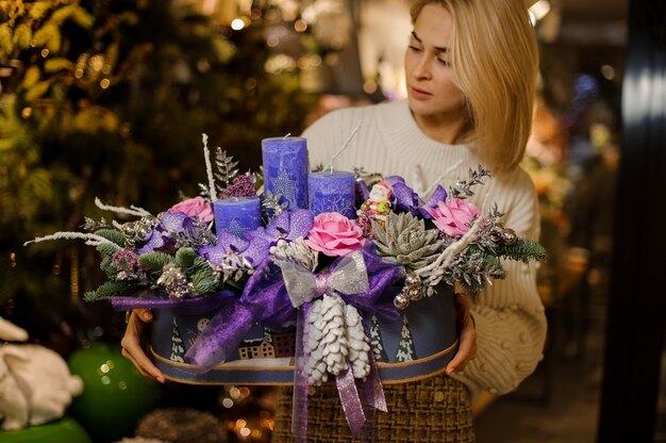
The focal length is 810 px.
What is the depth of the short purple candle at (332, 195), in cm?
138.8
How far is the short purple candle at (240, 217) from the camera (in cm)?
134.3
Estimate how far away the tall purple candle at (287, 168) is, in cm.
142.8
